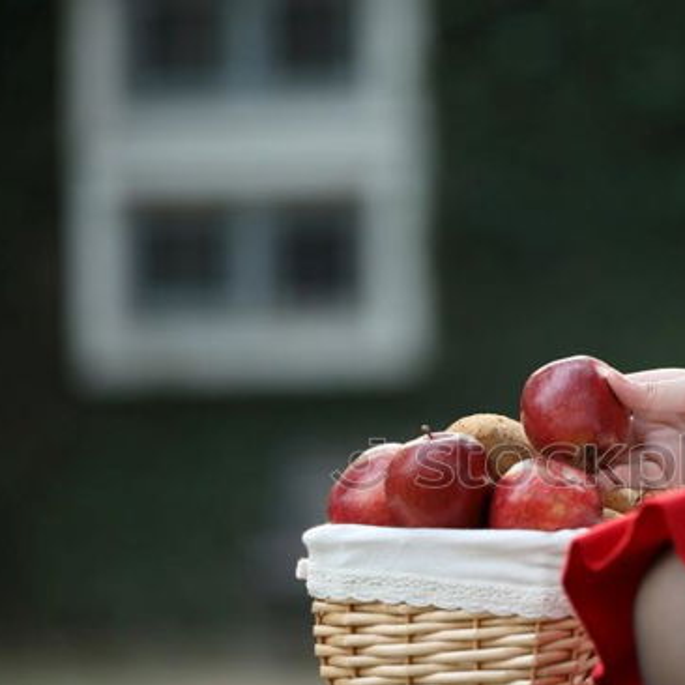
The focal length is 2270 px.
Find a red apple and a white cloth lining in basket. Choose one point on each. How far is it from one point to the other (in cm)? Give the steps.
Red apple: pixel (573, 410), depth ≈ 156.5 cm
White cloth lining in basket: pixel (438, 568), depth ≈ 143.3 cm
Offset across the image ≈ 13.2 cm
Depth offset = 156.5 - 143.3 = 13.2 cm
Total distance = √(offset across the image² + depth offset²) = √(13.2² + 13.2²) = 18.7 cm
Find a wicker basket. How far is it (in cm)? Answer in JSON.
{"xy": [444, 644], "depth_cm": 144.7}
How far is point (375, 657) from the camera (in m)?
1.464
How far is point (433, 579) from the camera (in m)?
1.434
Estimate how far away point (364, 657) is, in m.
1.468
